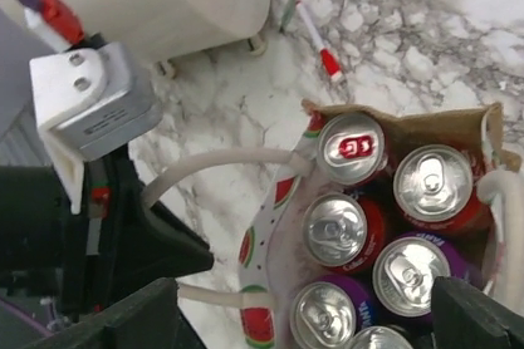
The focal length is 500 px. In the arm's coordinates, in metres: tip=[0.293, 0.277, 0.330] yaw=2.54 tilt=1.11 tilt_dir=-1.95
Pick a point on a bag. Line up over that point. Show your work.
Bag: at (277, 265)
Going straight down, the gripper lands at: (462, 302)
Error right in the image ≈ -0.120 m
Error up in the image ≈ 0.028 m
Image right, in the arm's axes = (cos(yaw), sin(yaw)) = (cos(2.54), sin(2.54)) = (-0.824, 0.566)
Image up, in the arm's axes = (-sin(yaw), cos(yaw)) = (-0.566, -0.824)
Move = error right × image right + error up × image up = -0.120 × (-0.824, 0.566) + 0.028 × (-0.566, -0.824) = (0.083, -0.091) m
Goal = tip + move = (0.293, 0.277) + (0.083, -0.091) = (0.376, 0.186) m
Length of the move = √(0.083² + (-0.091)²) = 0.123 m
Lined up before moving (within 0.02 m)? 0.123 ≥ 0.02, so no
